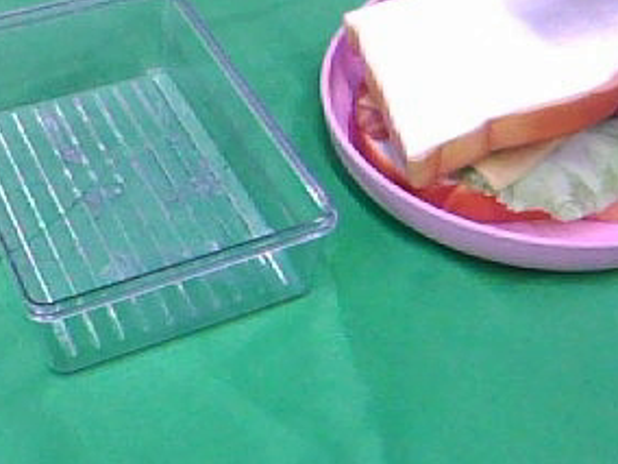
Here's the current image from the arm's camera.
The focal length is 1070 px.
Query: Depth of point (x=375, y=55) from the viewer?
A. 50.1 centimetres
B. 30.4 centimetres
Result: A
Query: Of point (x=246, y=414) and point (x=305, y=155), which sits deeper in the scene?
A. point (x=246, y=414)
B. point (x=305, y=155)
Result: B
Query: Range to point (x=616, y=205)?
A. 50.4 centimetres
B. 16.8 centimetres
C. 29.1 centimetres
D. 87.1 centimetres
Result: A
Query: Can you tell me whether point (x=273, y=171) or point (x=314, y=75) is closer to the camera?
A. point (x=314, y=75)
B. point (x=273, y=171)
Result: B
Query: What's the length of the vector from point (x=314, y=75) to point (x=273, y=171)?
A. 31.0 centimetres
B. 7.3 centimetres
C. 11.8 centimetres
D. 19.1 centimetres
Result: C
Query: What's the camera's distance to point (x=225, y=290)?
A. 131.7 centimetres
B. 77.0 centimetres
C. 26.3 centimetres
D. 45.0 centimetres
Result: D
